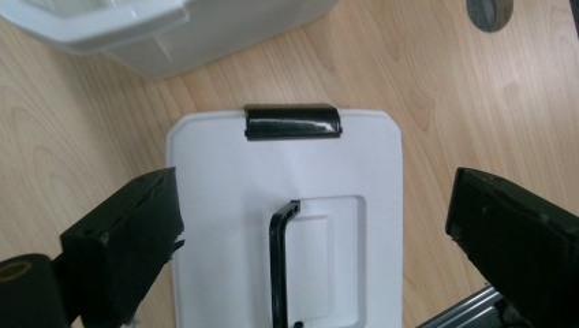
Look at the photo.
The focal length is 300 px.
Is the glossy black latch clip narrow enough relative to a 0.01 m gripper opening?
Nope.
Looking through the camera, how would the glossy black latch clip located at (294,122) have to move, left/right, up/down and forward/back, to end up at the flat white plastic lid located at (226,170)? [m] Use signs: + is right and down and forward.
-0.049, 0.034, 0.006
